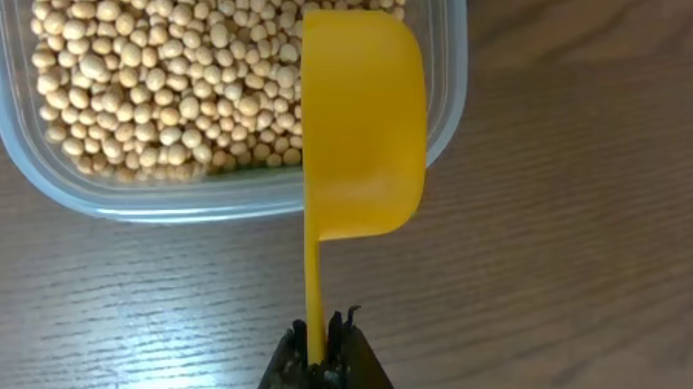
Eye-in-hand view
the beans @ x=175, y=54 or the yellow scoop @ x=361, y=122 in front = yellow scoop
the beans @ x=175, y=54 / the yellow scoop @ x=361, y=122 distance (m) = 0.100
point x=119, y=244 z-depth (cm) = 23.5
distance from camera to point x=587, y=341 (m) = 0.291
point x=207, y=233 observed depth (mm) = 241
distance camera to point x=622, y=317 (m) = 0.293
